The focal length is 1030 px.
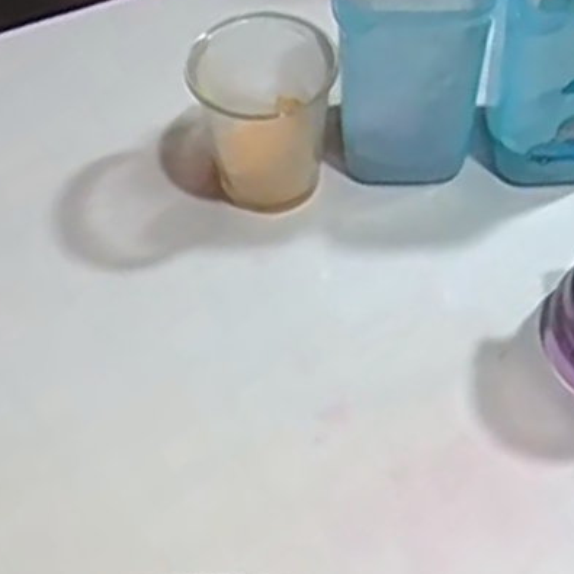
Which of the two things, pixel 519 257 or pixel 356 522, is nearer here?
pixel 356 522

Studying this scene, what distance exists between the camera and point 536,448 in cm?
55.6

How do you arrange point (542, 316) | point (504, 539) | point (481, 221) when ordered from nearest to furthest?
point (504, 539) → point (542, 316) → point (481, 221)

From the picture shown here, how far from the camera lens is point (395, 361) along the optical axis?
591 mm

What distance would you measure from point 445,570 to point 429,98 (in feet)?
0.91

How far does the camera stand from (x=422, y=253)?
0.65m

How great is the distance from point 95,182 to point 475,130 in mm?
251

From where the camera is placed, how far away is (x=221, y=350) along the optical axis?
0.61 metres

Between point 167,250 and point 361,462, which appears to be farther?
point 167,250

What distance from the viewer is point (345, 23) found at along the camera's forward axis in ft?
1.88

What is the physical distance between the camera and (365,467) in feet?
1.85

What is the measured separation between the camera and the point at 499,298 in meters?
0.61

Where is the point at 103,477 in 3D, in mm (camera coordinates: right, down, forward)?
(-103, 108, 588)

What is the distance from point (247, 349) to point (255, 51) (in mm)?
215

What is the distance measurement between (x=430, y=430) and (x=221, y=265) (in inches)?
6.53

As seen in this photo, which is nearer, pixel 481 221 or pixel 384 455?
pixel 384 455

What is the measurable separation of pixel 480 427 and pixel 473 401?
0.051ft

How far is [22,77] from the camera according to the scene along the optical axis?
28.85 inches

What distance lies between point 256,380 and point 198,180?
0.496ft

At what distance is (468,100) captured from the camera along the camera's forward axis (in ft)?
2.06

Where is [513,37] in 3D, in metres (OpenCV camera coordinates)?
(0.133, -0.147, 0.597)

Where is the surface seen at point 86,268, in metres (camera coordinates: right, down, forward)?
(-0.124, -0.012, 0.643)

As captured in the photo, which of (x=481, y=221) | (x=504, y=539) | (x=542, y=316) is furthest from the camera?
(x=481, y=221)
